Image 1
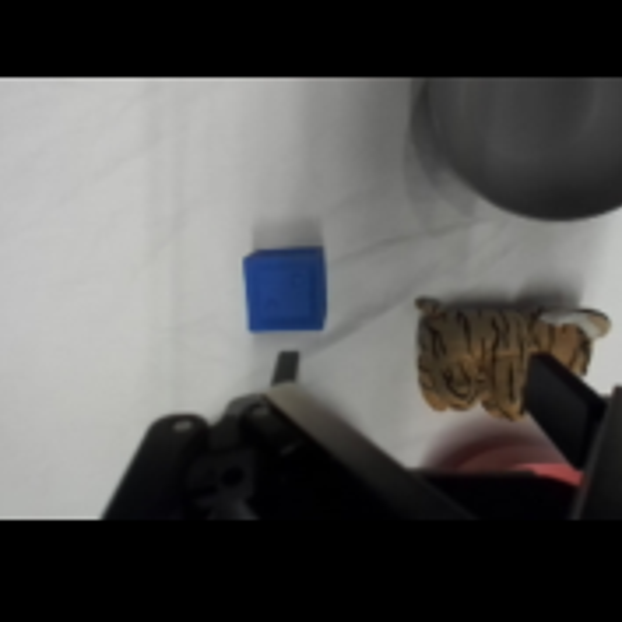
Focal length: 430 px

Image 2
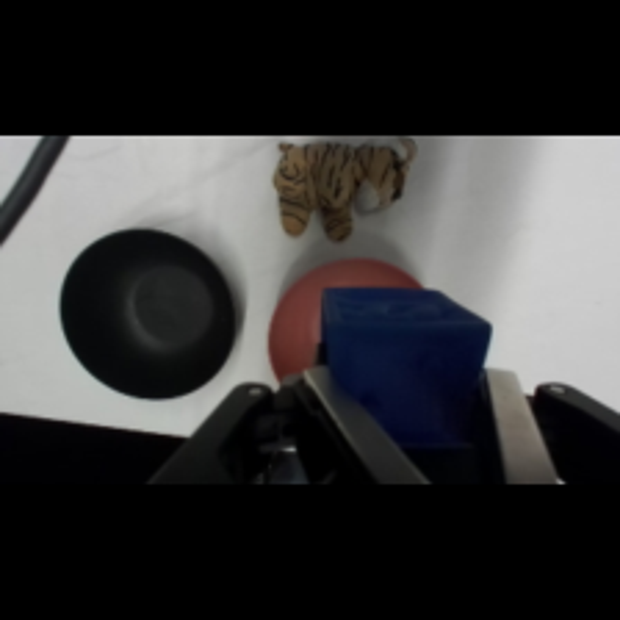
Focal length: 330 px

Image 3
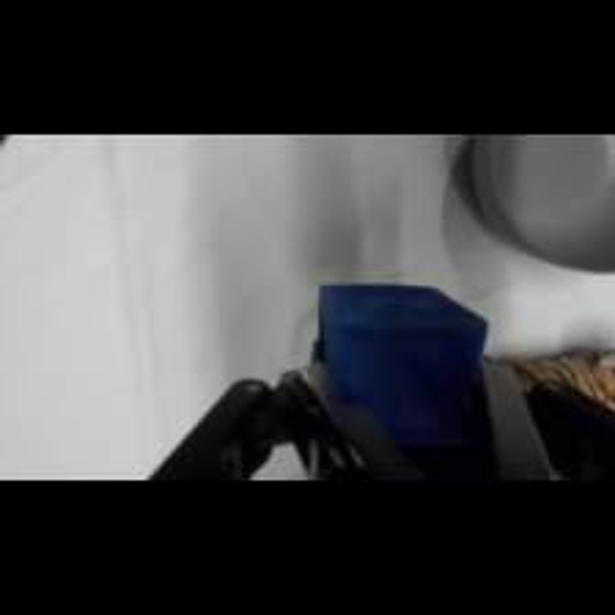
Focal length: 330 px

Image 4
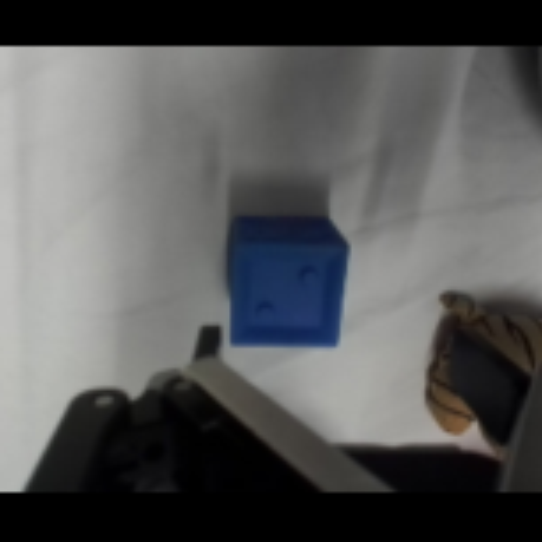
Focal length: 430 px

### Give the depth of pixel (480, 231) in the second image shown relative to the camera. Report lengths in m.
Approximately 0.372 m

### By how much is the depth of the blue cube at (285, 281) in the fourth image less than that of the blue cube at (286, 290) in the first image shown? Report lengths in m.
0.099 m

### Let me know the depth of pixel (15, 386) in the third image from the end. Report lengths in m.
Approximately 0.409 m

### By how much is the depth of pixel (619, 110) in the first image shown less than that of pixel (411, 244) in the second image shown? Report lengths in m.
0.081 m

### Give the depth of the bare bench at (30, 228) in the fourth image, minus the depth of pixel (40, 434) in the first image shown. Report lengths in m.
-0.169 m

